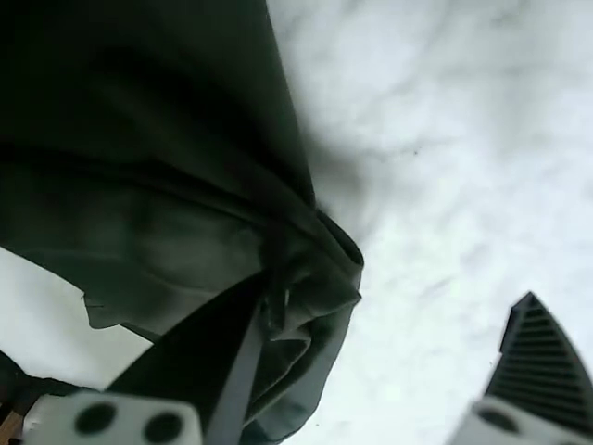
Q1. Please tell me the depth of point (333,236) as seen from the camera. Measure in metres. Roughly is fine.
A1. Somewhere near 0.14 m.

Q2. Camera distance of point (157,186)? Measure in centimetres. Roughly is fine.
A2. It's roughly 14 cm from the lens.

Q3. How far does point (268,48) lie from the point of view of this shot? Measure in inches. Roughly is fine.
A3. Approximately 5 in.

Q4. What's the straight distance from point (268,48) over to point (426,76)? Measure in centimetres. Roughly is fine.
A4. Best guess: 4 cm.

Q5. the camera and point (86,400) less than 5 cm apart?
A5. no

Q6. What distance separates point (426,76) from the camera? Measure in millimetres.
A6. I'd estimate 117 mm.

